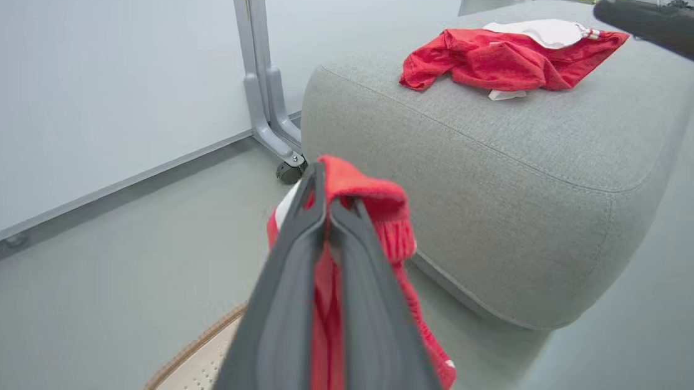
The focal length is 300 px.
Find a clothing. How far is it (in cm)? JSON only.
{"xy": [493, 60], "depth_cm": 40.7}
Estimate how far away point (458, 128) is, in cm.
41.4
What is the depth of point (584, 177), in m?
0.33
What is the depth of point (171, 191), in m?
0.81
